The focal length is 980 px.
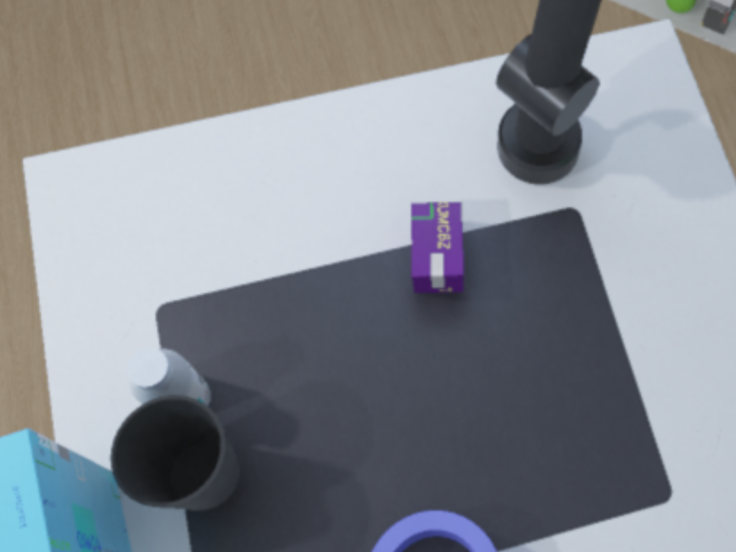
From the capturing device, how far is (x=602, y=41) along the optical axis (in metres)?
0.967

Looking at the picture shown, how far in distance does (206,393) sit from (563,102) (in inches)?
15.17

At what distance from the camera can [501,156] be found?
91.4cm

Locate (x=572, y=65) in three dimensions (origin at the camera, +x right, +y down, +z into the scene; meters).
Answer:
(0.162, -0.168, 0.764)

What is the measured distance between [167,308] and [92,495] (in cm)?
18.7

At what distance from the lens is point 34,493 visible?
0.681m

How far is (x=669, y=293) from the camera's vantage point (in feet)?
2.848

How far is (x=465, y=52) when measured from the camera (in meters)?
2.076

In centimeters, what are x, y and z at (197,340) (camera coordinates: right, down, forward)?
(-14.5, 5.5, 89.4)

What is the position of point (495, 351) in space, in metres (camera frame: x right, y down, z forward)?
(0.113, 0.066, 0.865)

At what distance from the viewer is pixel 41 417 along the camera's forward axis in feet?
6.168

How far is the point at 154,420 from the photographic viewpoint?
789 millimetres

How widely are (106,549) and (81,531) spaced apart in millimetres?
48

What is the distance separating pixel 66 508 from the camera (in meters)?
0.721

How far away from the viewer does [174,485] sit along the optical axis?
848mm
